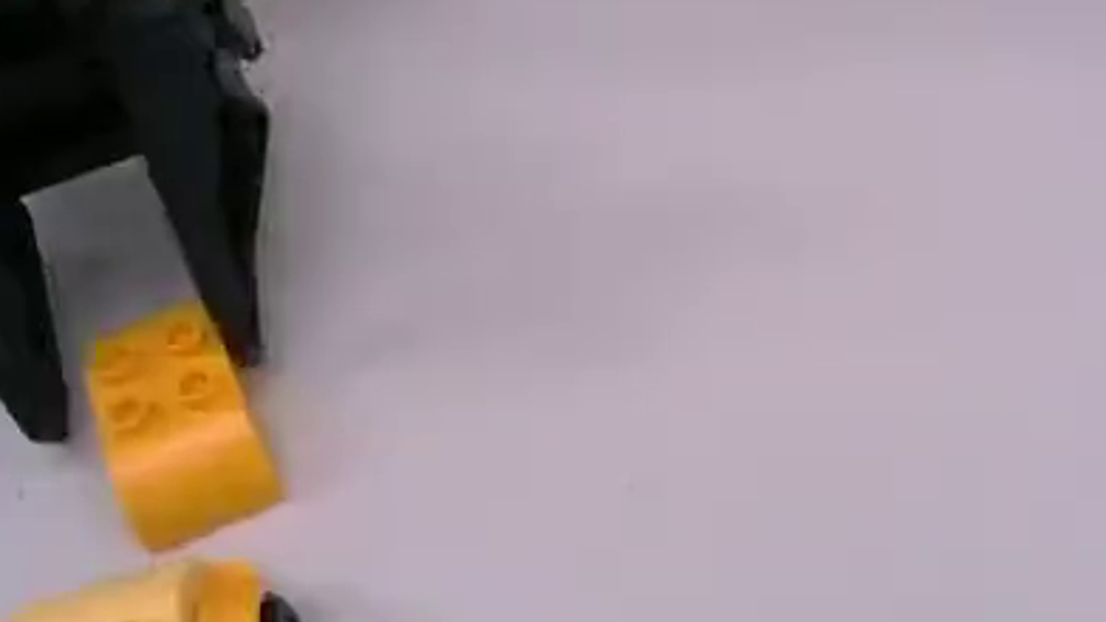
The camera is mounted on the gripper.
the block seen at [188, 456] physical width	1.3 in
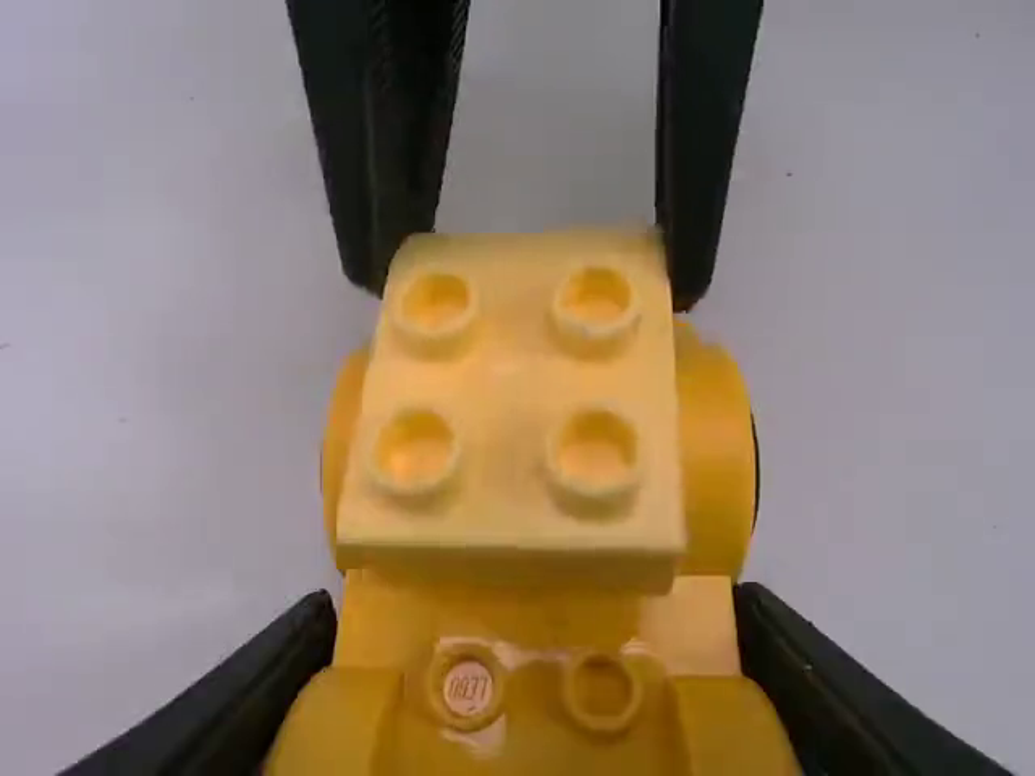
the yellow block seen at [515, 451] physical width	1.4 in
